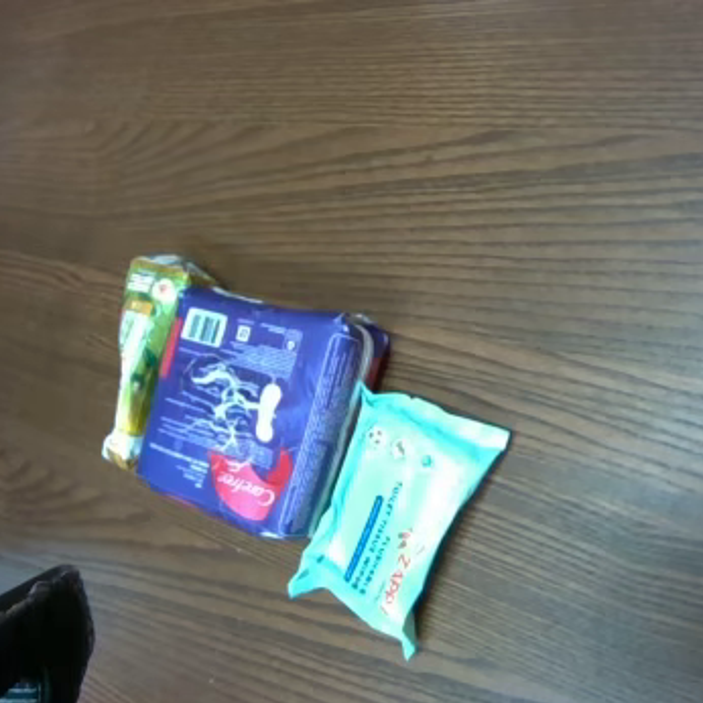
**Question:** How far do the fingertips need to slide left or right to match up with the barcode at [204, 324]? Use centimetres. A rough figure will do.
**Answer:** 12 centimetres to the left.

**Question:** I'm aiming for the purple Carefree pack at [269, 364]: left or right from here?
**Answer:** Left!

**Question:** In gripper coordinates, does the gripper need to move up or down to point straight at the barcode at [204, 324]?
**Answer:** For pointing at the barcode at [204, 324], the required vertical shift in the gripper frame is down.

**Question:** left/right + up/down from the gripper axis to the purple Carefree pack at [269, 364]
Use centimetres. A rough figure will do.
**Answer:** To line the gripper up with the purple Carefree pack at [269, 364] in its own frame, it should move 7 centimetres to the left and 8 centimetres down.

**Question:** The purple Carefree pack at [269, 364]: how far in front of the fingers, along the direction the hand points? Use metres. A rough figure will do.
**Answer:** 0.25 metres more.

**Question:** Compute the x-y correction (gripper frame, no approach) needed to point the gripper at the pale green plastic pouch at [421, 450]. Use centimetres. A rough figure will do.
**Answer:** The gripper should go 1 centimetre to the right and 11 centimetres down.

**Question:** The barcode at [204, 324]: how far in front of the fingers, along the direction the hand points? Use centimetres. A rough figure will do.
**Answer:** That'd be 29 centimetres.

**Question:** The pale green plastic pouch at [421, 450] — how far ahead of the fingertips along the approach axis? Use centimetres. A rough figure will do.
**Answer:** Roughly 22 centimetres.

